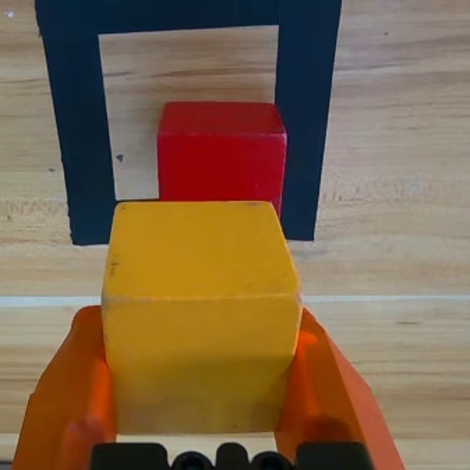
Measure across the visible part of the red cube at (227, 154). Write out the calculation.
Real span ≈ 3.9 cm
Edges: (158, 149), (285, 159)
Span in the image = √((285 − 158)² + (159 − 149)²) = 127 px
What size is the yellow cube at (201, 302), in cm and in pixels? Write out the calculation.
Real span ≈ 5.5 cm
Edges: (201, 202), (201, 433)
Span in the image = 433 − 202 = 231 px
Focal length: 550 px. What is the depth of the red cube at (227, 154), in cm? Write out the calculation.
Depth = focal length × real span / span in the image = 550 × 3.9 / 127 = 16.9 cm
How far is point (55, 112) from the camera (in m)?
0.205
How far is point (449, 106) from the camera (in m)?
0.195
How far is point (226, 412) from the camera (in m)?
0.126
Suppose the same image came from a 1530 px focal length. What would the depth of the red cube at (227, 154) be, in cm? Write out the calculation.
Depth = focal length × real span / span in the image = 1530 × 3.9 / 127 = 47.0 cm
